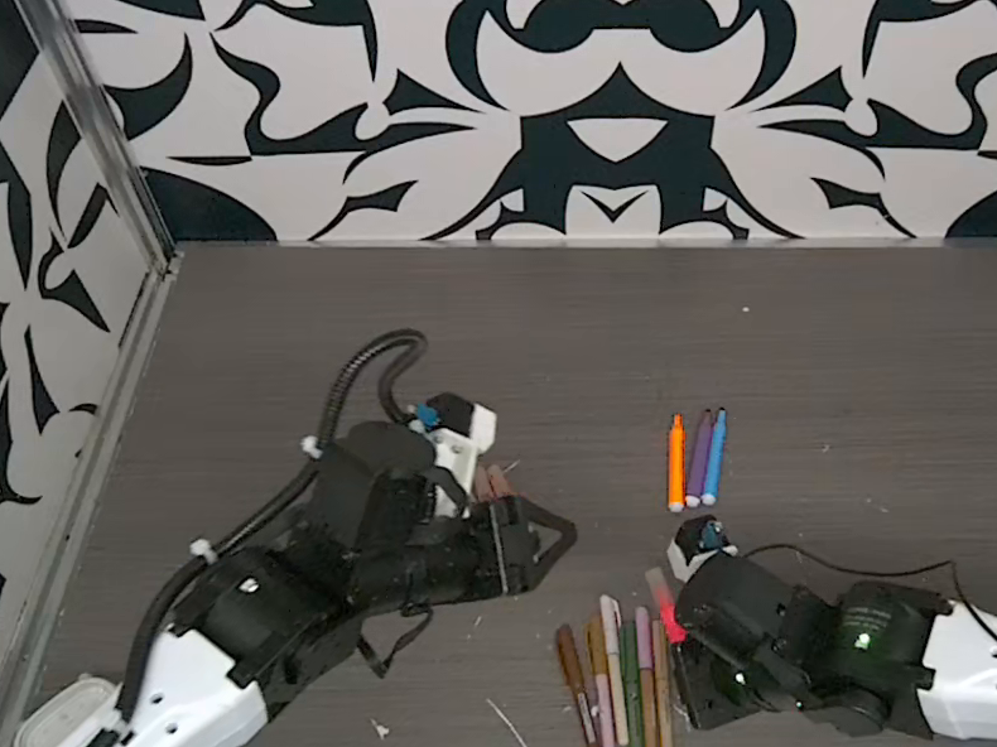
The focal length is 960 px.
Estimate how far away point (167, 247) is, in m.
1.26
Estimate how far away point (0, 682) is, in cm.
92.5
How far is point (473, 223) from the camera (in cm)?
125.0
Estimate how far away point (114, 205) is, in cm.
118.2
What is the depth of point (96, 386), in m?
1.15
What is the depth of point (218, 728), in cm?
49.5
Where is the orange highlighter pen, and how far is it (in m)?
(677, 427), 1.046 m
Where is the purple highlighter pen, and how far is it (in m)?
(698, 461), 1.016 m
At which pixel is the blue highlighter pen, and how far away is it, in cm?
(718, 443), 102.9 cm
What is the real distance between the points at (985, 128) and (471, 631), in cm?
83.1
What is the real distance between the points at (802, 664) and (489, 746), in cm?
36.9
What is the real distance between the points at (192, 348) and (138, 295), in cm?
15.6
